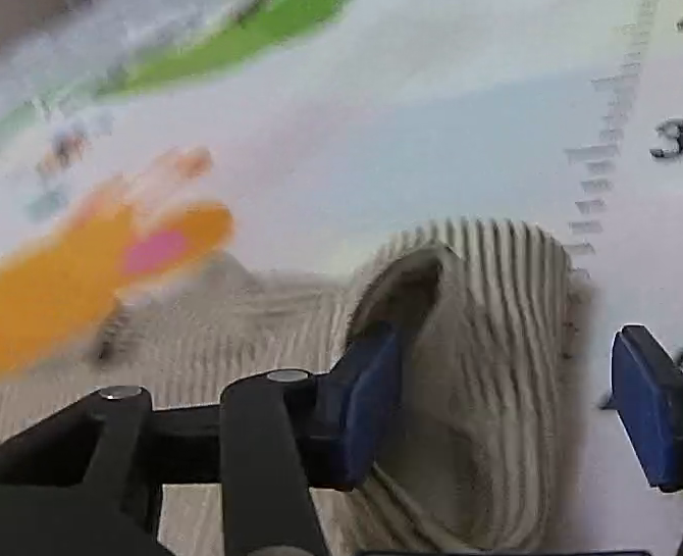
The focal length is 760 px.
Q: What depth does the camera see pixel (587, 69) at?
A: 11.9 inches
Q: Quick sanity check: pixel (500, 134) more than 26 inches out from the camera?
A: nope
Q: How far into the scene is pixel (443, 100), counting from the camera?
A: 13.4 inches
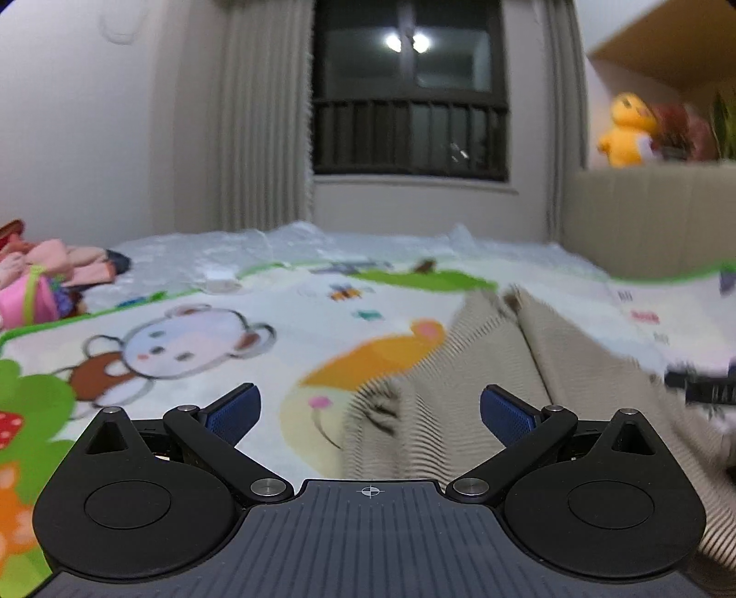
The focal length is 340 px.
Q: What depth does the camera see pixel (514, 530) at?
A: 1.8 inches
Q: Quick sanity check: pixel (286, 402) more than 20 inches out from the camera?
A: nope
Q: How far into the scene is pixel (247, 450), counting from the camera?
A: 8.2 inches
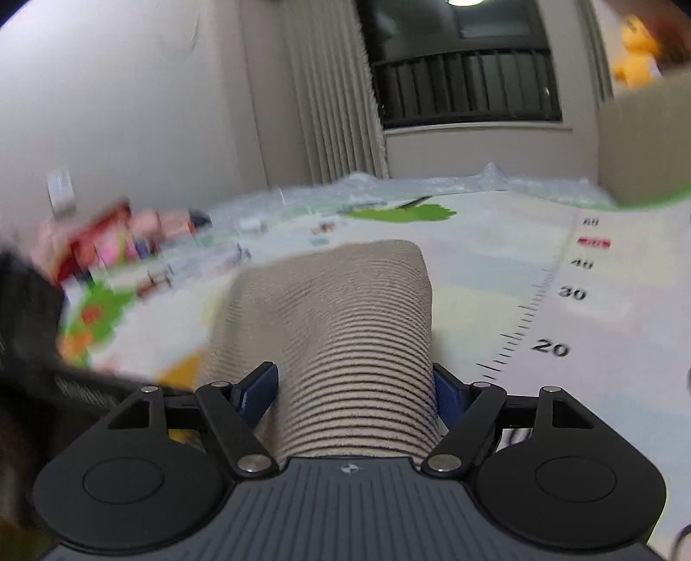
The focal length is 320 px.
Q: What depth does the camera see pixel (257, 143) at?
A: 78.4 inches
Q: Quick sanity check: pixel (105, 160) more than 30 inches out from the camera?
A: yep
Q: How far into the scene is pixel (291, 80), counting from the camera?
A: 81.4 inches
